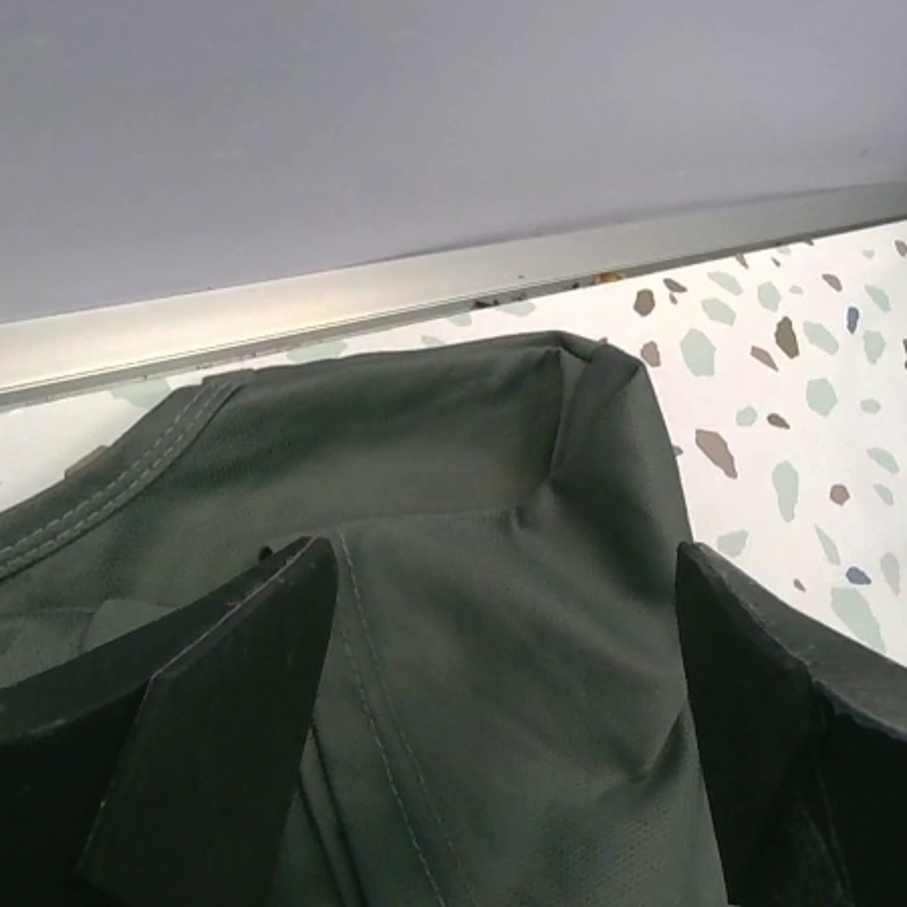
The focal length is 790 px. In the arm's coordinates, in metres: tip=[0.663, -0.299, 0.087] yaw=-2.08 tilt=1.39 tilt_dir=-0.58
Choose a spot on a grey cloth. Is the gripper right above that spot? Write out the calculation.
Grey cloth: at (500, 756)
Where the gripper would land: (424, 634)
Offset right in the picture ~ 0.023 m
Offset up in the picture ~ -0.026 m
Picture right, in the arm's axes = (cos(yaw), sin(yaw)) = (cos(-2.08), sin(-2.08)) = (-0.487, -0.873)
Picture up, in the arm's axes = (-sin(yaw), cos(yaw)) = (0.873, -0.487)
Move = offset right * picture right + offset up * picture up = 0.023 * (-0.487, -0.873) + (-0.026) * (0.873, -0.487) = (-0.034, -0.007) m
Goal = tip + move = (0.663, -0.299) + (-0.034, -0.007) = (0.629, -0.306) m
Distance to move = sqrt((-0.034)**2 + (-0.007)**2) = 0.035 m
Lined up (within 0.02 m)? 0.035 >= 0.02, so no
